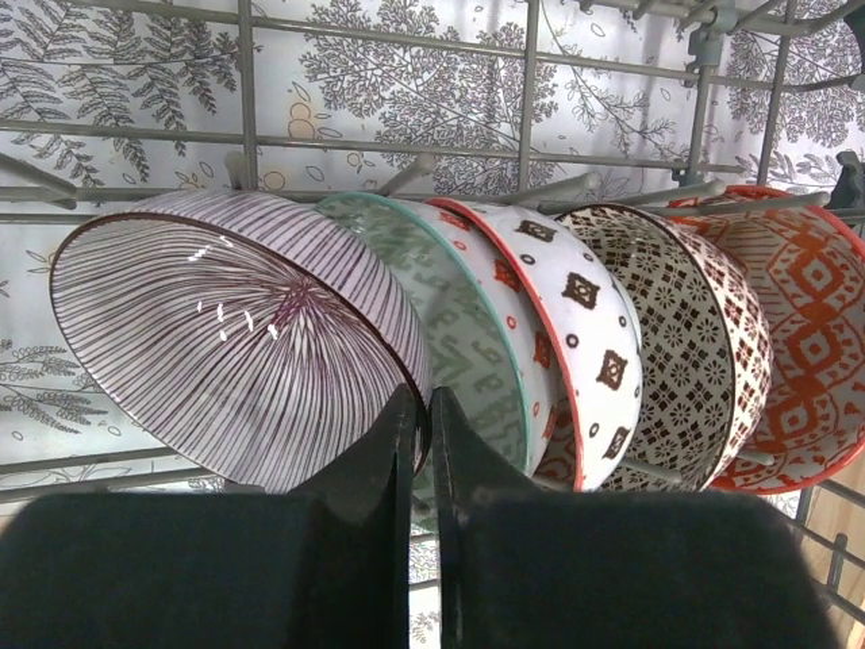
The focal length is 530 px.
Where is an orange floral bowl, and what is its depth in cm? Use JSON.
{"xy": [800, 257], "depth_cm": 21.0}
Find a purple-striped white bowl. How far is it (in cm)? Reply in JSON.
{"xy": [235, 318], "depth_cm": 17.6}
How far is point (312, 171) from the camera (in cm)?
22.7
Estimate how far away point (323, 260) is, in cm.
11.8
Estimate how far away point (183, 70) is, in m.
0.204
